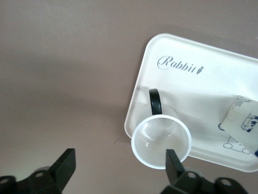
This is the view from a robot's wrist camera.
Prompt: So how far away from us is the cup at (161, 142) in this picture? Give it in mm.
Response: Approx. 331 millimetres.

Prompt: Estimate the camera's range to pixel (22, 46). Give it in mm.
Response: Approx. 315 millimetres.

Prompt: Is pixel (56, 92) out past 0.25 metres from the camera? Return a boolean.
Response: True

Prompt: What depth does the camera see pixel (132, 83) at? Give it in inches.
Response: Approx. 12.4 inches.

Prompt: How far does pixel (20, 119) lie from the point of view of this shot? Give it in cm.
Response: Approx. 35.6 centimetres.

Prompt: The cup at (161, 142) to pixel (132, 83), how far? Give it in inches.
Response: Approx. 5.4 inches.

